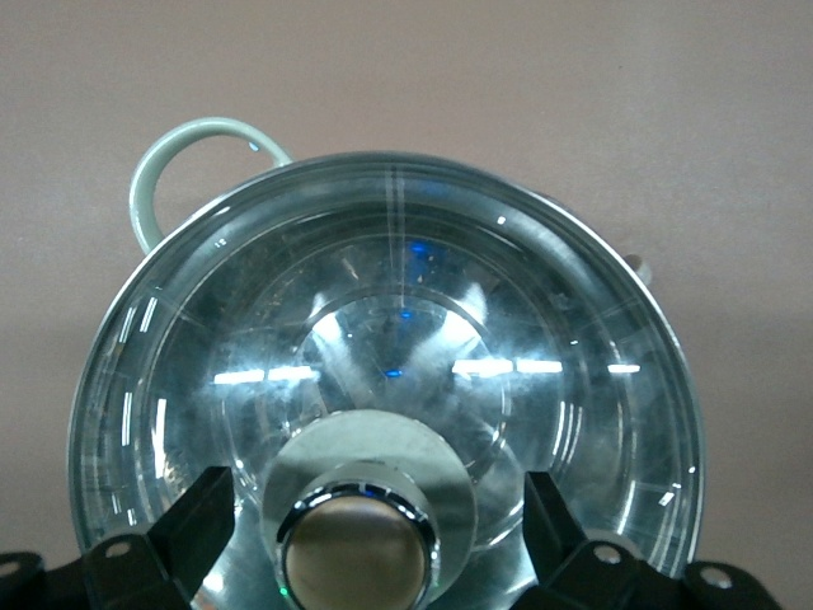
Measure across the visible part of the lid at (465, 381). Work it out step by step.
True span: about 22.7 cm
Opposite edges: (82, 380), (690, 383)
Apparent span = sqrt((690 - 82)^2 + (383 - 380)^2) = 608 px
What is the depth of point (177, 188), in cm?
31.7
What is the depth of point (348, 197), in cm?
18.6
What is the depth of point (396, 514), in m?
0.13
